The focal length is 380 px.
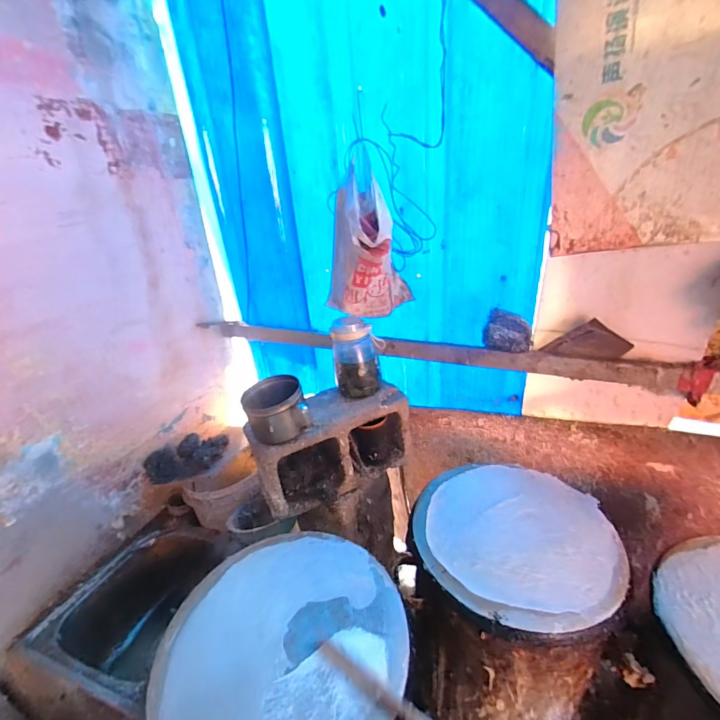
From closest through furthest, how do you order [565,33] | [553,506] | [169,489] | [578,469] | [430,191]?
[565,33] < [553,506] < [430,191] < [578,469] < [169,489]

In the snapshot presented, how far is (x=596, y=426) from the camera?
36.54 inches

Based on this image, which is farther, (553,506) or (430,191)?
(430,191)

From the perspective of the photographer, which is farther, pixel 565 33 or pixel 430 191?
pixel 430 191

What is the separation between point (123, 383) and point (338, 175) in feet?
2.520

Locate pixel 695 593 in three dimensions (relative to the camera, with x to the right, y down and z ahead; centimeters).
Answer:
(53.4, 37.2, 60.3)

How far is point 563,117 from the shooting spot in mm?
679

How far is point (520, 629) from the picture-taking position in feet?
1.914

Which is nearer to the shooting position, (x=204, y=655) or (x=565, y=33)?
(x=204, y=655)

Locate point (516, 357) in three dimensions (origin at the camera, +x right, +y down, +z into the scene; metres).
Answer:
(0.378, -0.006, 0.914)

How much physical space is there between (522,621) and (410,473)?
28.19 inches

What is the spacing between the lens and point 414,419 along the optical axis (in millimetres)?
1173

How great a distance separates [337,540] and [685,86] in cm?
97.3

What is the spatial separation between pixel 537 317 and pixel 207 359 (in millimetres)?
991

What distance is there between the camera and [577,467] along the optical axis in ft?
3.267

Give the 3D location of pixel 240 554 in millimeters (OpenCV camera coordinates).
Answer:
(-226, 368, 716)

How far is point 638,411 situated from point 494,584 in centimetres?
55.9

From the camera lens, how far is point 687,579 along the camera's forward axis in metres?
0.624

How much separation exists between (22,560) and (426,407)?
1018mm

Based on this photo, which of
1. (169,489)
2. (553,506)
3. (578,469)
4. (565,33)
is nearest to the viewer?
(565,33)

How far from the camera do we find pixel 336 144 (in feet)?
2.940

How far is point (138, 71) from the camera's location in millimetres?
955

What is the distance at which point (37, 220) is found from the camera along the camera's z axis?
30.01 inches
